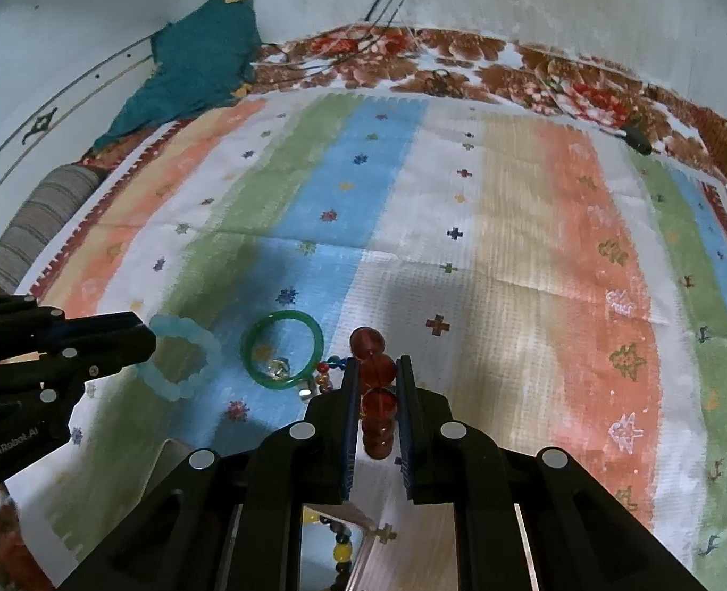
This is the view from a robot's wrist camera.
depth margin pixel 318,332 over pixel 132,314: 0.143 metres
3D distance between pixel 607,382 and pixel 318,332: 0.262 metres
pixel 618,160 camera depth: 0.398 metres
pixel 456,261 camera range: 0.304 metres
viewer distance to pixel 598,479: 0.177 metres
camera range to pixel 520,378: 0.235 metres
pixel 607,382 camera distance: 0.219 metres
